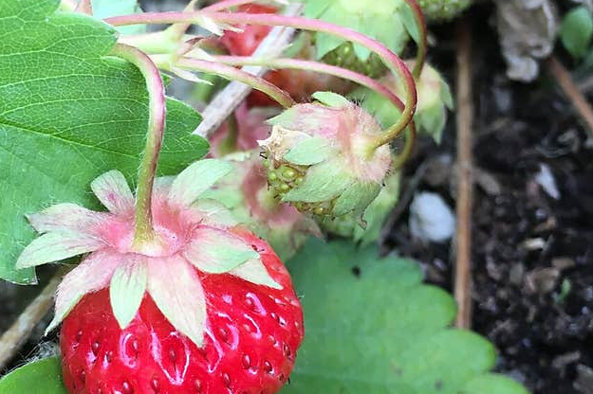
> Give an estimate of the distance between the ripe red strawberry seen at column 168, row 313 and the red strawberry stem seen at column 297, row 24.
The distance separating the ripe red strawberry seen at column 168, row 313 and the red strawberry stem seen at column 297, row 24 is roughly 1.2 in.
